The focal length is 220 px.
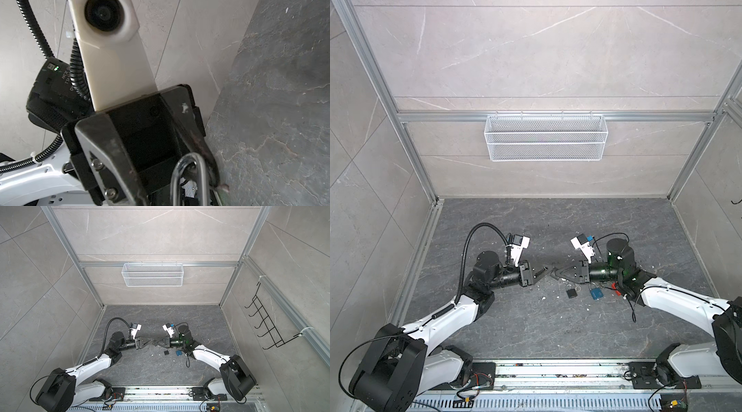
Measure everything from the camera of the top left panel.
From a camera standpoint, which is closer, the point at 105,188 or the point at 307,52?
the point at 105,188

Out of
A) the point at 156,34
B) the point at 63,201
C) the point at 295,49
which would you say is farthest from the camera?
the point at 156,34

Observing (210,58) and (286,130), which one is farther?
(210,58)

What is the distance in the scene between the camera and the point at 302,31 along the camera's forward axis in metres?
0.35

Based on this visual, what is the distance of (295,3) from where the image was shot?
388 millimetres

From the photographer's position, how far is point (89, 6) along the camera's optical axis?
6.13 inches

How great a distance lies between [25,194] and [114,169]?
0.28 meters

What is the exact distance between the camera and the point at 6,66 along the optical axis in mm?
646

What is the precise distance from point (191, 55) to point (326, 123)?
462mm

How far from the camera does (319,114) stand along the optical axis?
26.1cm

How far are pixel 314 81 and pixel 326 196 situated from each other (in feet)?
0.50

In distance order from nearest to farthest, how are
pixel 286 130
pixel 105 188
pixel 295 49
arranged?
pixel 105 188 < pixel 286 130 < pixel 295 49

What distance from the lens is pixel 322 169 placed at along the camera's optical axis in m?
0.23

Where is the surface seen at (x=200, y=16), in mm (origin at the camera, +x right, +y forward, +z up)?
(103, 631, 225)

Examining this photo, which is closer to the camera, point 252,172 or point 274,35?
point 252,172

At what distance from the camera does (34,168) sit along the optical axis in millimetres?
319

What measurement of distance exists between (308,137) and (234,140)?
0.652 feet

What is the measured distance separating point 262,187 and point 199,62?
1.399 ft

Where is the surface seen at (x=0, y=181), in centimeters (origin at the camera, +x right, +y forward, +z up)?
(-22.1, 33.6, -10.5)

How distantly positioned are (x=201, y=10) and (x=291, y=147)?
0.46 m

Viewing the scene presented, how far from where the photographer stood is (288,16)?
399mm

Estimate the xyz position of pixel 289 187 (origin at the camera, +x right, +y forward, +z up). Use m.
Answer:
(0.175, 0.271, -0.112)

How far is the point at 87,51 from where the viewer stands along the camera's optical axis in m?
0.16
